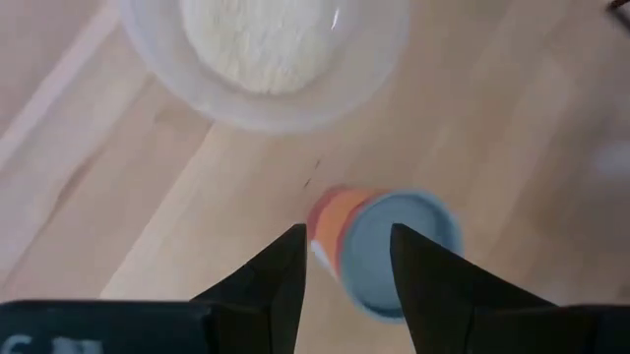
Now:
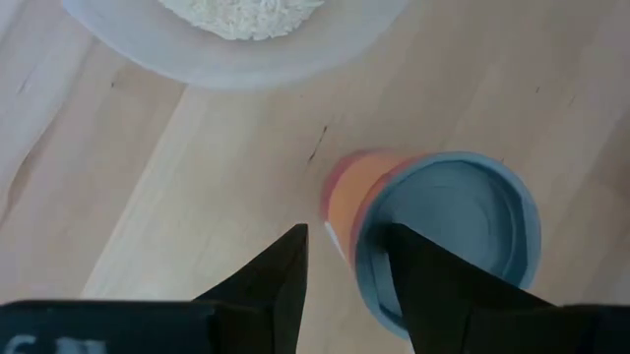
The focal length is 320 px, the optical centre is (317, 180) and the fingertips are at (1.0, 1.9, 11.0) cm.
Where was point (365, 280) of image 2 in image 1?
[349, 283]
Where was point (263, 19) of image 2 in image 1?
[278, 79]
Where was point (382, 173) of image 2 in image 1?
[358, 202]
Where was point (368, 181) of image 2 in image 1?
[348, 207]
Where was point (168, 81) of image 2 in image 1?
[199, 119]
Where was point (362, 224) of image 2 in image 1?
[345, 240]
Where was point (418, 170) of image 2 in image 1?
[382, 201]
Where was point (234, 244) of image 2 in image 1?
[235, 257]
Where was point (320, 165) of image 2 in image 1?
[312, 192]
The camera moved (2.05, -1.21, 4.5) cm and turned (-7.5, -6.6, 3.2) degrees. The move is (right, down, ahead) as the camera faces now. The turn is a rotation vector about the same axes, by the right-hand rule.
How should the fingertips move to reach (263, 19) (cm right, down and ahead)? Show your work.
Same point in image 1: (278, 79)
Lens distortion: small
With the camera's turn undone = (278, 79) rotated by (7.5, 6.6, -3.2) degrees = (307, 33)
Disparity in x = 307 - 263 = 44 px
Pixels from centre = 307 - 317 = -10 px
Depth = (focal length * move right - pixels from centre * move ahead) / disparity = (320 * 2.05 - (-10) * 4.5) / 44 = (656 - (-45)) / 44 = 701 / 44 = 15.9 cm
Right of the camera = (x - centre x) * depth / focal length = (263 - 317) * 15.9 / 320 = -2.7 cm
Down from the camera = (y - centre y) * depth / focal length = (19 - 180) * 15.9 / 320 = -8.0 cm
From the fingertips = (right, down, depth) - fingertips = (-2.7, -8.0, 15.9) - (1.0, 1.9, 11.0) = (-3.7, -9.9, 4.9) cm
Would the fingertips close on that exact spot? no
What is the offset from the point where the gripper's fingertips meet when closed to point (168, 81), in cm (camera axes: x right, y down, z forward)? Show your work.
Same point in image 1: (199, 119)
Lens distortion: small
With the camera's turn undone = (199, 119) rotated by (7.5, 6.6, -3.2) degrees = (232, 83)
Disparity in x = 232 - 168 = 64 px
Pixels from centre = 232 - 317 = -85 px
Depth = (focal length * move right - pixels from centre * move ahead) / disparity = (320 * 2.05 - (-85) * 4.5) / 64 = (656 - (-382.5)) / 64 = 1038.5 / 64 = 16.2 cm
Right of the camera = (x - centre x) * depth / focal length = (168 - 317) * 16.2 / 320 = -7.5 cm
Down from the camera = (y - centre y) * depth / focal length = (81 - 180) * 16.2 / 320 = -5.0 cm
From the fingertips = (right, down, depth) - fingertips = (-7.5, -5.0, 16.2) - (1.0, 1.9, 11.0) = (-8.5, -6.9, 5.2) cm
Would the fingertips close on that exact spot? no
